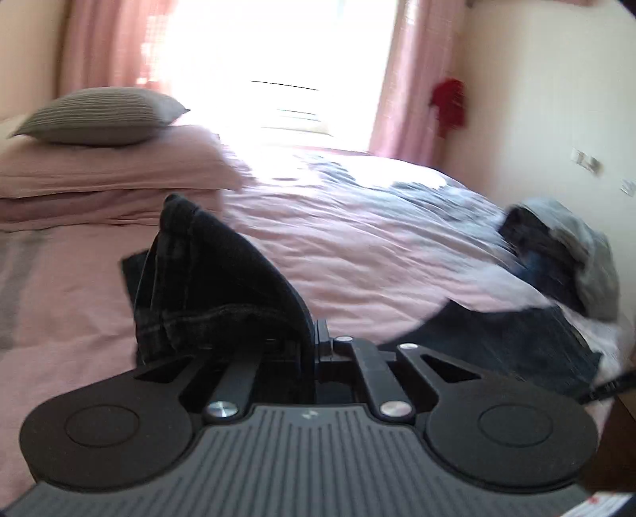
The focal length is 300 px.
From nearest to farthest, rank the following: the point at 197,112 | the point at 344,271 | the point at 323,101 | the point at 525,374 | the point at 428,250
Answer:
the point at 525,374
the point at 344,271
the point at 428,250
the point at 197,112
the point at 323,101

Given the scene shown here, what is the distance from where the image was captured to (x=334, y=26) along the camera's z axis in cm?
195.6

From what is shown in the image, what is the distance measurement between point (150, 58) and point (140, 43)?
0.11 m

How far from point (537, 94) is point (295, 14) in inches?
75.52

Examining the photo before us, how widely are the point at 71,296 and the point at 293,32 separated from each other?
2422mm

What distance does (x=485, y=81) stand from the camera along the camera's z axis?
1.72 m

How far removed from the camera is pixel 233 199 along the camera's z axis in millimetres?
656

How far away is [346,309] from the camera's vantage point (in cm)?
40.0

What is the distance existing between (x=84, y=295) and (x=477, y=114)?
8.260 feet

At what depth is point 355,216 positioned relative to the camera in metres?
0.69

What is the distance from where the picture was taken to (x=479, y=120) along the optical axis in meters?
1.86

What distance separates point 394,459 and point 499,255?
0.81m

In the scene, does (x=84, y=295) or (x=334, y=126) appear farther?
(x=334, y=126)

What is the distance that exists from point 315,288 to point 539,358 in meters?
0.35

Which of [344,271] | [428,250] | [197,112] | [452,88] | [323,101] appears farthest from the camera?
[323,101]

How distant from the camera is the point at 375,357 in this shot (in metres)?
0.09

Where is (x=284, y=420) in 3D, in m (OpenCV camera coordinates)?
(-0.006, 0.036, 0.057)

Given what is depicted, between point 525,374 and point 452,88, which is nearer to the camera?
point 525,374

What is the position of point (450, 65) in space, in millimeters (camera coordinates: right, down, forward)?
(1109, -1509, 1806)

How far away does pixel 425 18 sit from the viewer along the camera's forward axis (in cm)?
153.1

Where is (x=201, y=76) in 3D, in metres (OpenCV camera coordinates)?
(-0.614, -0.996, 1.360)

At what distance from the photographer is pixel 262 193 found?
72.4 cm

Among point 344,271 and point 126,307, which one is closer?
point 126,307
